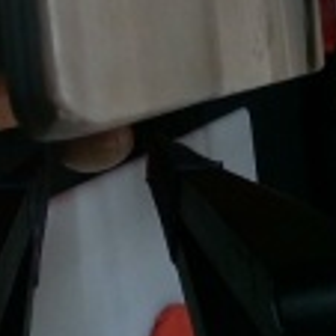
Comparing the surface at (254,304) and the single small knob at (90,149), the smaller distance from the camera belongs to the surface at (254,304).
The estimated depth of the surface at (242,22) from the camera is 12.3 centimetres.
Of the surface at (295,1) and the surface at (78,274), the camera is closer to the surface at (295,1).
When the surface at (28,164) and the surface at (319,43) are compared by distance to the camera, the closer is the surface at (28,164).
